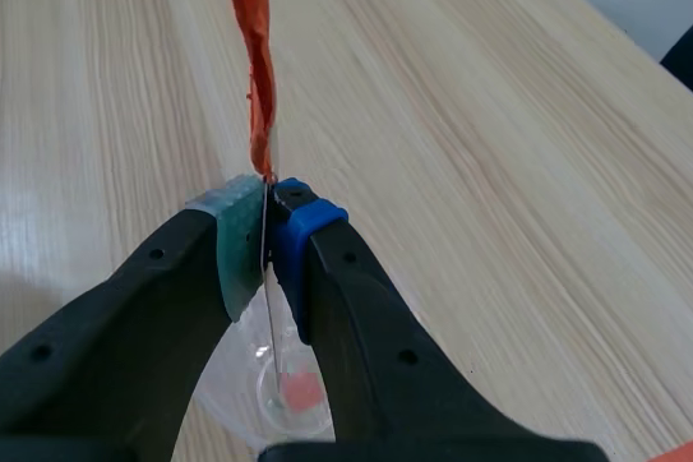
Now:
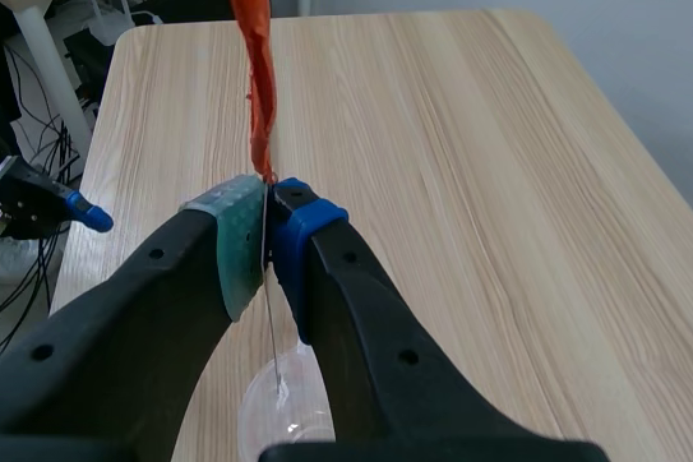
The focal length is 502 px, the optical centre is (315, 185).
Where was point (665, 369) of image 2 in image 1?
[653, 204]
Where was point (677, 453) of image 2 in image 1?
[683, 284]
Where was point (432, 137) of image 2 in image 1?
[357, 12]
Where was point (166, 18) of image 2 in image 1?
out of view
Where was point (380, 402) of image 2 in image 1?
on the gripper
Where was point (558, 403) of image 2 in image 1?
[556, 261]
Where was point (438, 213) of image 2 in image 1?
[381, 88]
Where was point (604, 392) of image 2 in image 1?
[599, 239]
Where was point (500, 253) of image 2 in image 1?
[459, 118]
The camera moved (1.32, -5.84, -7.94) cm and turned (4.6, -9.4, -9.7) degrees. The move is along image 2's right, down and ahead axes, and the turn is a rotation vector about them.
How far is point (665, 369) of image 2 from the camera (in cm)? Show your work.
Match in image 1: (653, 204)
Lens distortion: too large to triangulate
Depth by eye: about 38.0 cm
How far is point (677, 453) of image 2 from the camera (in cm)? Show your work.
Match in image 1: (683, 284)
Lens distortion: too large to triangulate
Depth by eye: about 34.2 cm
